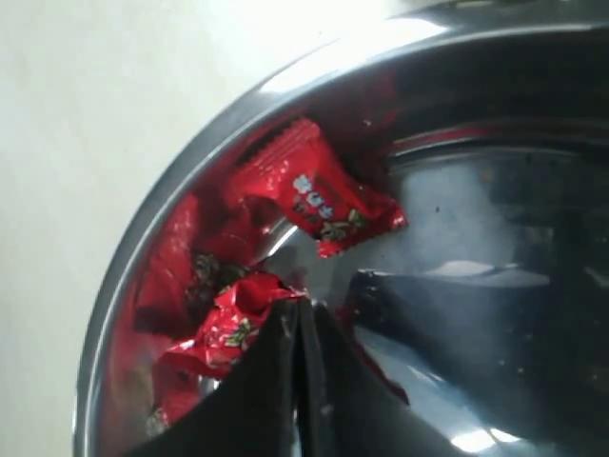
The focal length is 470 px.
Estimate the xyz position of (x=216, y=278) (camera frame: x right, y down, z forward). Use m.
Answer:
(-0.028, 0.022, 0.153)

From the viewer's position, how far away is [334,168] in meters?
0.112

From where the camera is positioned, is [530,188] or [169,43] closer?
[530,188]

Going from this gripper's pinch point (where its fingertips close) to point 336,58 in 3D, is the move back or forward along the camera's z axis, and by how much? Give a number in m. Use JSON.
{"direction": "back", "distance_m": 0.023}

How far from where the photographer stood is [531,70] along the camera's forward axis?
85 mm

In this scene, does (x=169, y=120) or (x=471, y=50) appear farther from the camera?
(x=169, y=120)

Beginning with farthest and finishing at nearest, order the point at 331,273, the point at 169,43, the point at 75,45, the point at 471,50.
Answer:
the point at 75,45 > the point at 169,43 > the point at 331,273 > the point at 471,50

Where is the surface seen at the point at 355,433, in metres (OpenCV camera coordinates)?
(0.007, 0.030, 0.064)

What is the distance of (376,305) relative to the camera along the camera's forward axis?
0.434ft

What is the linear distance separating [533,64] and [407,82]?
0.024 meters

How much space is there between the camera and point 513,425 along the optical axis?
117 millimetres

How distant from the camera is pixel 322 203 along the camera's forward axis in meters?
0.116

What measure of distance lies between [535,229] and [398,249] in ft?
0.110

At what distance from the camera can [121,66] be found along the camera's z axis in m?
0.179

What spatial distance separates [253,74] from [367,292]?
0.077 m

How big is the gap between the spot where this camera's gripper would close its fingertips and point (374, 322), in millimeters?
24

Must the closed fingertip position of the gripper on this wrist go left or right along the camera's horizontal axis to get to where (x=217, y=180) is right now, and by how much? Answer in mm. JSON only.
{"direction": "left", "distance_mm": 21}

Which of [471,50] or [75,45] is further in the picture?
[75,45]

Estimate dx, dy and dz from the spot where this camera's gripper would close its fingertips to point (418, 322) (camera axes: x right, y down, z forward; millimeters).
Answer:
(32, -2, 7)

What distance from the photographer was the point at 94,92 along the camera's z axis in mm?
187

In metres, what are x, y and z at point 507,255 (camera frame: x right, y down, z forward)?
(0.050, 0.011, 0.114)

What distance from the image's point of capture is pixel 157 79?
0.171m

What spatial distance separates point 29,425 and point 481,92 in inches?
9.59

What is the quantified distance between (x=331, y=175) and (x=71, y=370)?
0.161 meters

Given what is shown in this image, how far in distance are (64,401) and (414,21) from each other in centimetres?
21.2

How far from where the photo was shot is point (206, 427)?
0.212ft

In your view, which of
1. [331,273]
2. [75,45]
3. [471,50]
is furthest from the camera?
[75,45]
